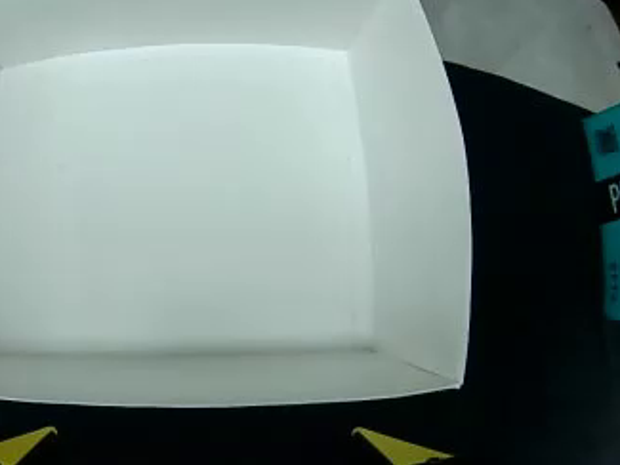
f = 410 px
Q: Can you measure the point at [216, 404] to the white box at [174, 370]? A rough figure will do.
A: Looks like 81 mm.
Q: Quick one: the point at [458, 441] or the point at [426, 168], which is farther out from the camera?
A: The point at [458, 441] is the farther one.
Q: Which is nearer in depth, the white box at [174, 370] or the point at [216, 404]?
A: That's the point at [216, 404].
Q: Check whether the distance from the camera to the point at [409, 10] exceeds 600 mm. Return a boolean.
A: false
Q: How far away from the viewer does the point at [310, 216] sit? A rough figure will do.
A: 365 mm.
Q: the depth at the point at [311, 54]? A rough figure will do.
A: 389 mm or so.
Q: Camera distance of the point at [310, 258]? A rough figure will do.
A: The depth is 360 mm.
